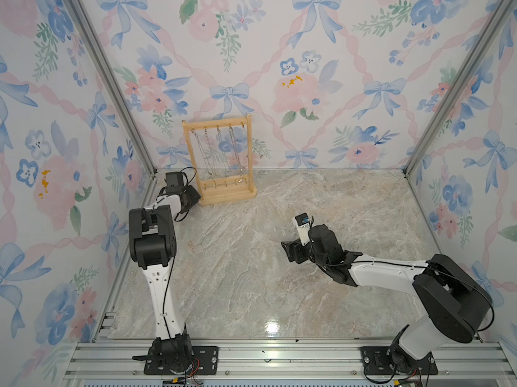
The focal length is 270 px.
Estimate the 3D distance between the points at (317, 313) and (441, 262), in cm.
45.4
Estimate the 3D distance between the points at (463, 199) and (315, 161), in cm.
57.5
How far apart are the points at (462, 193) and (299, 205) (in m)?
0.577
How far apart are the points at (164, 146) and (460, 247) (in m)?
1.210
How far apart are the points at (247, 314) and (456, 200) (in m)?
0.837
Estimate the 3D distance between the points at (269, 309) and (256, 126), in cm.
69.3
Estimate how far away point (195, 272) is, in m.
0.930
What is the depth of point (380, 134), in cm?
113.0
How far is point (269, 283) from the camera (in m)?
0.905
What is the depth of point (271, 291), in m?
0.887
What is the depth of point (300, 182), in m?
1.192
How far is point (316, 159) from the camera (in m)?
1.234
